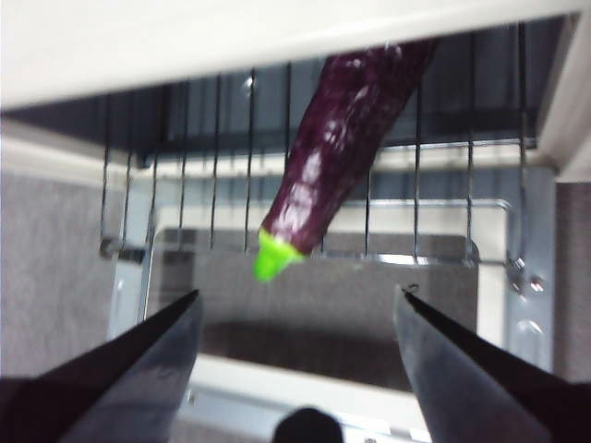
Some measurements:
Input: What is the forward (approach-axis) distance from the jaw tips to the eggplant @ [346, 138]? [cm] Tell me briefly.
Output: Roughly 6.6 cm.
Input: how far left or right do the fingers have to go to be in line with the eggplant @ [346, 138]
[cm] Tell me briefly.
Output: Best guess: 1.7 cm right.
Input: To have my jaws aim straight at the eggplant @ [346, 138], which way in my camera view: up or down? Tell me briefly.
Output: Needs to go up.
